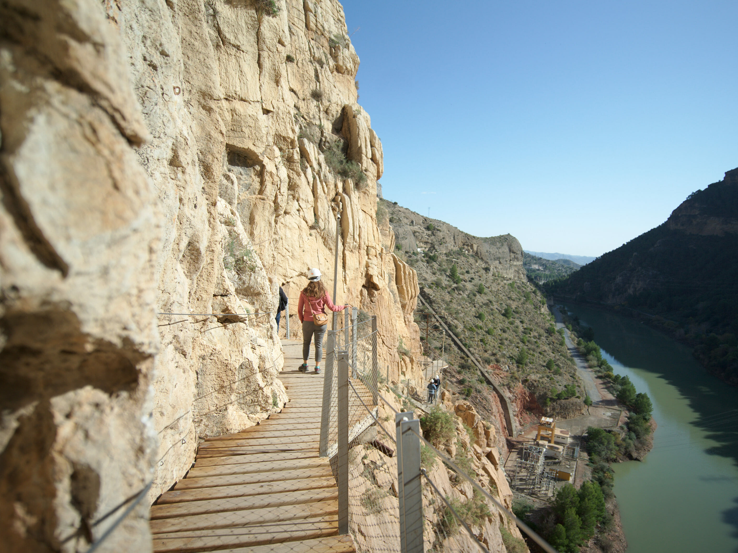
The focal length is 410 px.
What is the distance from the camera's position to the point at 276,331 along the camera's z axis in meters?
7.50

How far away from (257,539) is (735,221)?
10225cm

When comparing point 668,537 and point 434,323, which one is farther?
point 434,323

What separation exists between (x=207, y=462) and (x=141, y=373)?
11.7 ft

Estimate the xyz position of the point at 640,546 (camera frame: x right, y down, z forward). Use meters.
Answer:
(15.95, 15.85, 23.31)

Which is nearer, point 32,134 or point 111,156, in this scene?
point 32,134

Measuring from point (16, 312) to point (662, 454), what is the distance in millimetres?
44510

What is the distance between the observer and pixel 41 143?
1238 millimetres

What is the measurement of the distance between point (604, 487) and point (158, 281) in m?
32.5

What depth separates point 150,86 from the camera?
144 inches

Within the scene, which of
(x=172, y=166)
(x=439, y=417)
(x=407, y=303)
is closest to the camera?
(x=172, y=166)

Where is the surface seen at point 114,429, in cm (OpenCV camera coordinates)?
(-92, 55, 152)

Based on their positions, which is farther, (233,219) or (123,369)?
(233,219)

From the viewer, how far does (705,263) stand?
238ft

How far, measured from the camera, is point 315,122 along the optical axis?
14633 millimetres

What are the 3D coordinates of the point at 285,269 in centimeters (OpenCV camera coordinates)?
(-244, -20, 1218)

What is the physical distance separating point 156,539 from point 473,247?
6708cm

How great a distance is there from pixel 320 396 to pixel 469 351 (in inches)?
1349

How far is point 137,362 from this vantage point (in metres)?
1.56

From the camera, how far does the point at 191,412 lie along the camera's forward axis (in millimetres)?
4599

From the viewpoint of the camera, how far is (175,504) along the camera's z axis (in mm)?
3816

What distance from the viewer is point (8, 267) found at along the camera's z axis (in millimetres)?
1142

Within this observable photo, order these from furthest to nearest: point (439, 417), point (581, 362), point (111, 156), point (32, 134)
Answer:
point (581, 362), point (439, 417), point (111, 156), point (32, 134)
